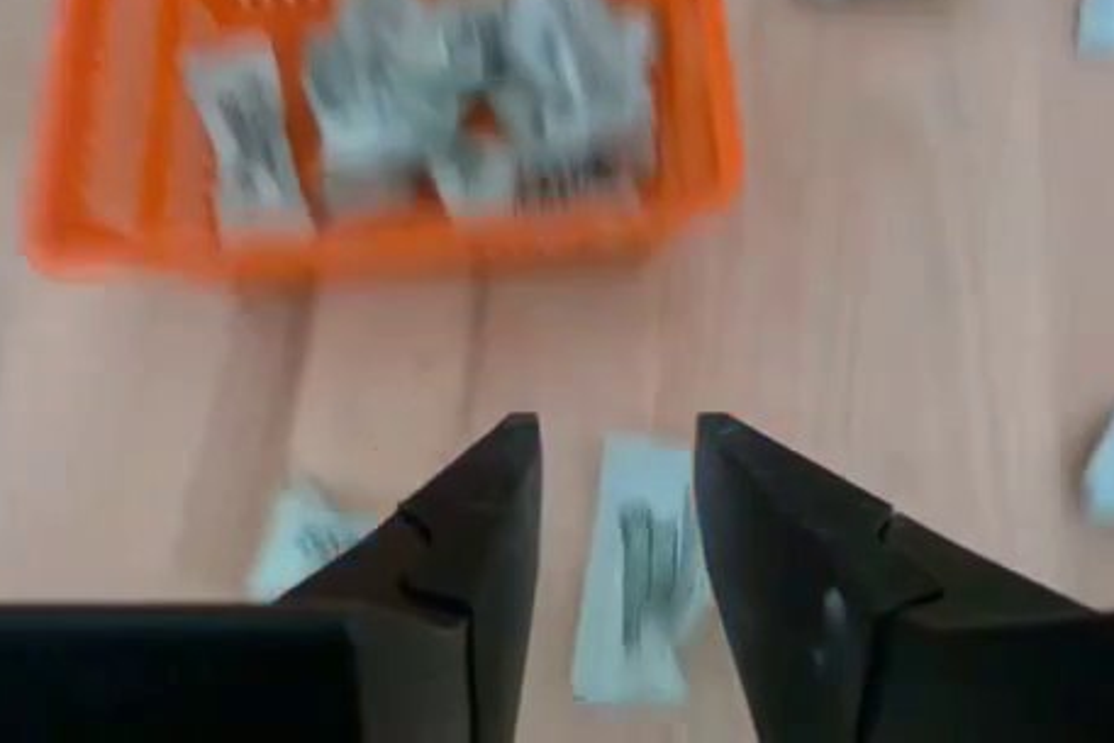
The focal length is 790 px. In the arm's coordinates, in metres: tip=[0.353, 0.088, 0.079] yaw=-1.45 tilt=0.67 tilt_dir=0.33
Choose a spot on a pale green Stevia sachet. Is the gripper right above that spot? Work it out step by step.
Pale green Stevia sachet: pixel (637, 576)
Going straight down, the gripper lands at: (638, 491)
Error right in the image ≈ 0.000 m
Error up in the image ≈ -0.019 m
Image right, in the arm's axes = (cos(yaw), sin(yaw)) = (cos(-1.45), sin(-1.45)) = (0.121, -0.993)
Image up, in the arm's axes = (-sin(yaw), cos(yaw)) = (0.993, 0.121)
Move = error right × image right + error up × image up = 0.000 × (0.121, -0.993) + (-0.019) × (0.993, 0.121) = (-0.019, -0.002) m
New position = tip + move = (0.353, 0.088) + (-0.019, -0.002) = (0.334, 0.086) m
Length of the move = √((-0.019)² + (-0.002)²) = 0.019 m
Lined up (within 0.02 m)? 0.019 < 0.02, so yes
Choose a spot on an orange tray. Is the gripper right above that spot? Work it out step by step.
Orange tray: pixel (705, 159)
Going straight down, the gripper lands at: (638, 491)
Error right in the image ≈ 0.018 m
Error up in the image ≈ 0.061 m
Image right, in the arm's axes = (cos(yaw), sin(yaw)) = (cos(-1.45), sin(-1.45)) = (0.121, -0.993)
Image up, in the arm's axes = (-sin(yaw), cos(yaw)) = (0.993, 0.121)
Move = error right × image right + error up × image up = 0.018 × (0.121, -0.993) + 0.061 × (0.993, 0.121) = (0.063, -0.010) m
New position = tip + move = (0.353, 0.088) + (0.063, -0.010) = (0.416, 0.078) m
Length of the move = √(0.063² + (-0.010)²) = 0.064 m
Lined up (within 0.02 m)? 0.064 ≥ 0.02, so no
